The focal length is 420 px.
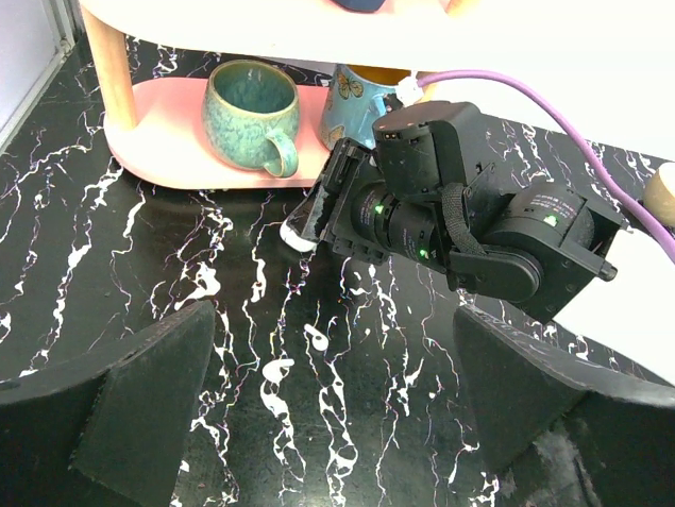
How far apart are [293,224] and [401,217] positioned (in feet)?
0.506

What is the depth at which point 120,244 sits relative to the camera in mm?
420

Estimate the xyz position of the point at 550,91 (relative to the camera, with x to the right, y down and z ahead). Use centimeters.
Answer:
(36.1, -27.5, 70.0)

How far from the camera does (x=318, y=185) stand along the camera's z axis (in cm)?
41.3

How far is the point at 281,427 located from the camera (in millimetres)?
363

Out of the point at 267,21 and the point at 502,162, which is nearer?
the point at 267,21

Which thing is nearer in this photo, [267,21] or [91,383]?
[91,383]

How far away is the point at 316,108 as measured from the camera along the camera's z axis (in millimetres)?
569

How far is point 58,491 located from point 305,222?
35.7 cm

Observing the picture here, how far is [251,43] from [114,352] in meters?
0.317

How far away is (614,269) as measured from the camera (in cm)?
22.8

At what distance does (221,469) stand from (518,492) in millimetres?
300

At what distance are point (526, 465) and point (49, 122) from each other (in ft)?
1.905

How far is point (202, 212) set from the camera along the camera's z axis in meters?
0.468

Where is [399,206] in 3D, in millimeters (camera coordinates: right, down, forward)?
(47, -36, 320)

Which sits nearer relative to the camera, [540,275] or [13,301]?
[540,275]

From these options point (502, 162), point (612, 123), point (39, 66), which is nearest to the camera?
point (39, 66)

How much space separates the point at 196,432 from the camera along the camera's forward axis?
1.130 feet

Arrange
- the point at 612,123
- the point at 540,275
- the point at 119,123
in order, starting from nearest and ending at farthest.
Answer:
the point at 540,275
the point at 119,123
the point at 612,123

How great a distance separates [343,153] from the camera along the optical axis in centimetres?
36.9

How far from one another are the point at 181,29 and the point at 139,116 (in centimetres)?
18.9

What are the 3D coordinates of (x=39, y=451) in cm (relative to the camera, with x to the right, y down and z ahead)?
(-4.5, 3.0, 6.2)

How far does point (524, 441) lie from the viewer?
0.093 m
